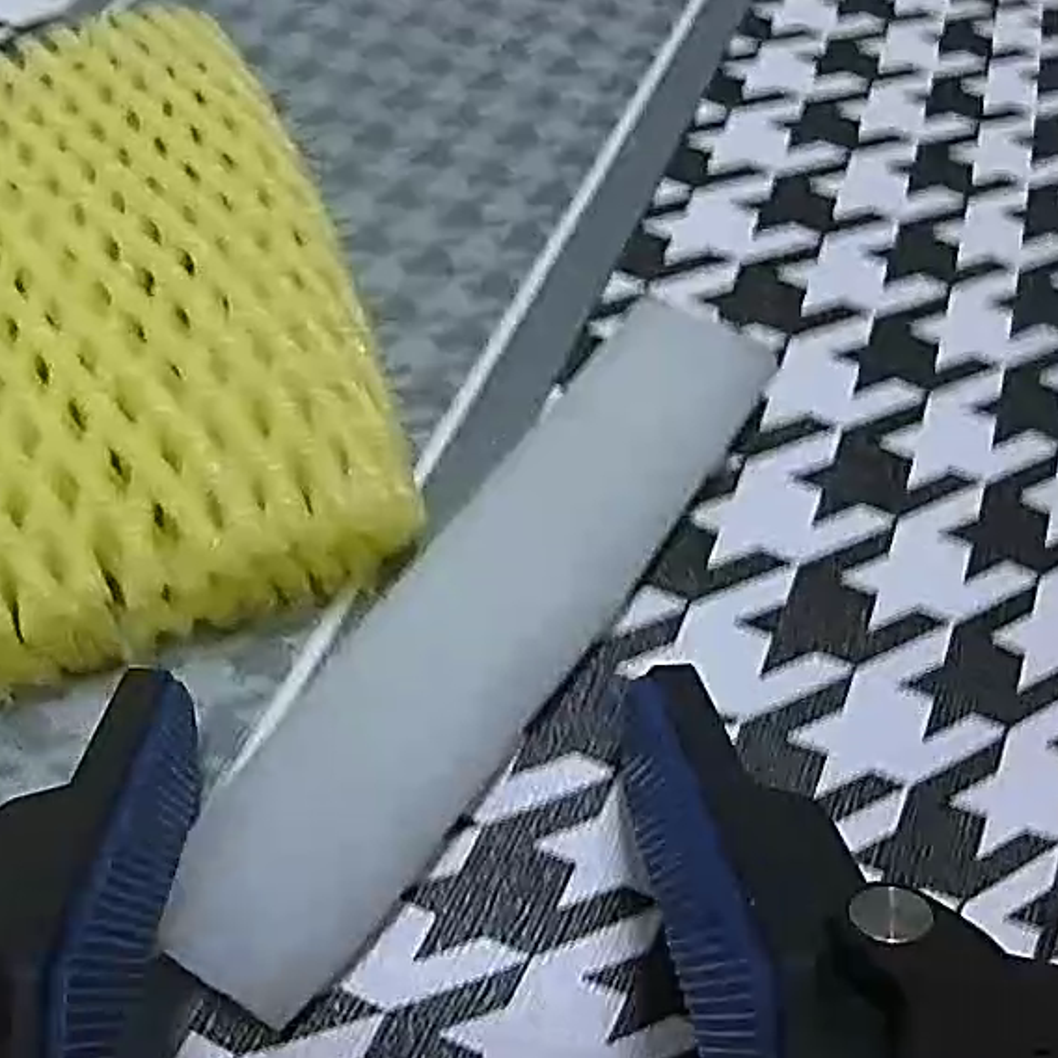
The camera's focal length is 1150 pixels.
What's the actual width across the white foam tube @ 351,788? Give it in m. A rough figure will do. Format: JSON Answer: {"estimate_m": 0.02}
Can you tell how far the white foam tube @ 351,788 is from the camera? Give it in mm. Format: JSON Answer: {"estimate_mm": 117}
